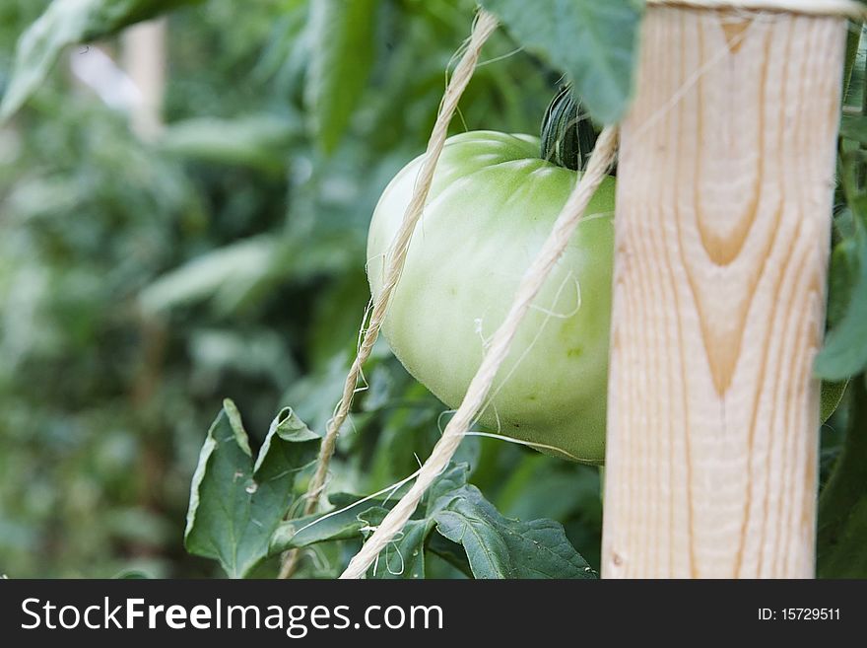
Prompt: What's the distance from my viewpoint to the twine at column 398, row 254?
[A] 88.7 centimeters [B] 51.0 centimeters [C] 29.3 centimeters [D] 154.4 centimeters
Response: [C] 29.3 centimeters

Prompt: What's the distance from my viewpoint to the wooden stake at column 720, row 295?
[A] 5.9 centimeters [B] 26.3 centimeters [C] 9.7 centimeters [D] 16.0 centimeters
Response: [B] 26.3 centimeters

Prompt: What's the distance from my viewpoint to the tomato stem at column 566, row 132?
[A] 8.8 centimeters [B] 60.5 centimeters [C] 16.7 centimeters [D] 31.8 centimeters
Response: [D] 31.8 centimeters

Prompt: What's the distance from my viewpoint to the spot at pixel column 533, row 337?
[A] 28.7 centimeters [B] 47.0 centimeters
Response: [A] 28.7 centimeters

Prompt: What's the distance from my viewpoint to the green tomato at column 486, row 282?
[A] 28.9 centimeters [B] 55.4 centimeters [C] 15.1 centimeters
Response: [A] 28.9 centimeters

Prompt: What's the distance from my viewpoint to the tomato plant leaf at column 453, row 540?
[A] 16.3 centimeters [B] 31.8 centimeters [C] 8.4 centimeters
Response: [B] 31.8 centimeters

